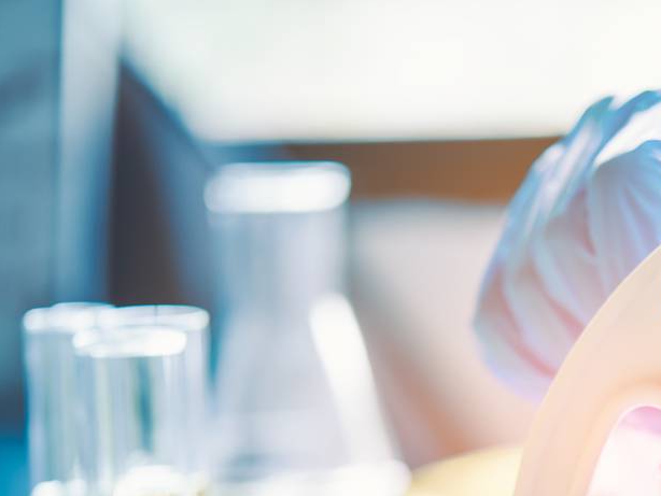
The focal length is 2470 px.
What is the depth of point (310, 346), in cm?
73.1
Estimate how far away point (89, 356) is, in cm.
54.7
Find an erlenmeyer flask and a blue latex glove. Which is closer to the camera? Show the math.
Erlenmeyer flask: pixel (290, 321), depth ~ 73.6 cm
Blue latex glove: pixel (609, 214), depth ~ 56.5 cm
Depths: 56.5 < 73.6
Answer: blue latex glove
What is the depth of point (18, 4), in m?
1.012
